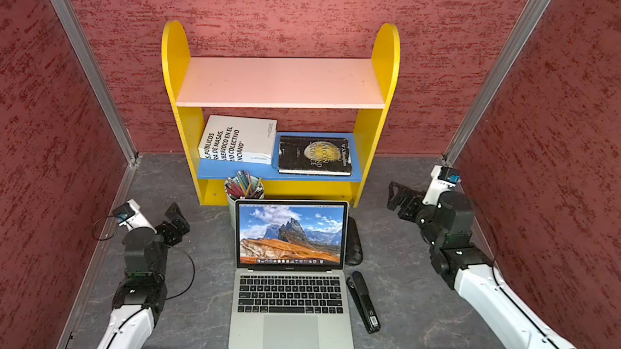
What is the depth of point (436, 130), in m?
1.188
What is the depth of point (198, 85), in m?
0.832
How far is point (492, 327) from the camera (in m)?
0.513
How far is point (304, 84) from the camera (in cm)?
84.4
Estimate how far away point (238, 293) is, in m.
0.894
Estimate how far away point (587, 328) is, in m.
0.727
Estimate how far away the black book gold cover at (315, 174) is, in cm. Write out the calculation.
Opposite edges: (279, 175), (351, 174)
Actual size ≈ 20.9 cm
Size in pixels = sqrt((351 - 279)^2 + (175 - 174)^2) = 72 px
Focal length ≈ 330 px
Distance = focal length * actual size / size in pixels = 330 * 20.9 / 72 = 95.8 cm
